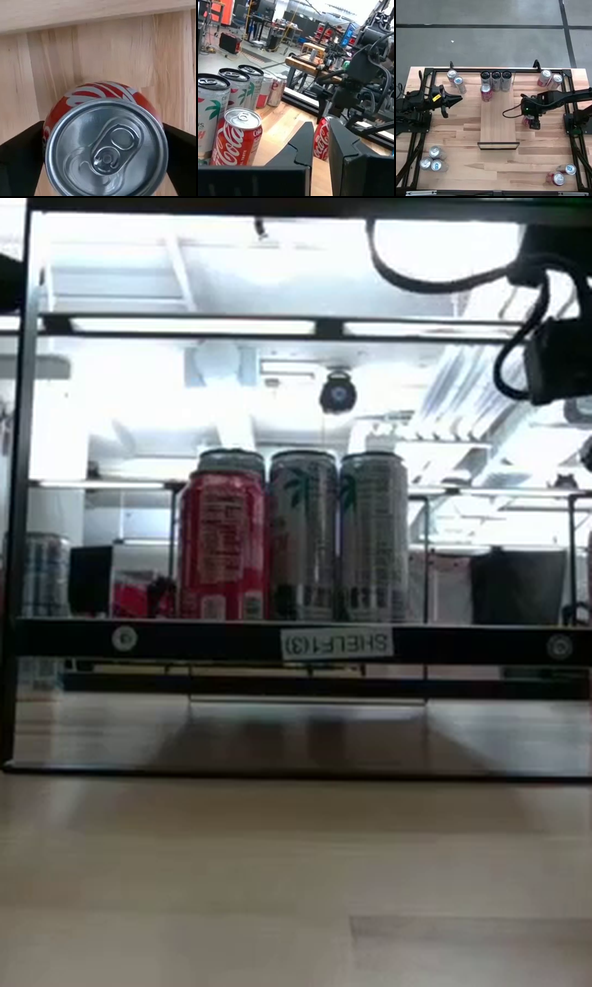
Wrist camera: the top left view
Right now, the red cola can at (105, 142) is 31 millimeters from the gripper tips.
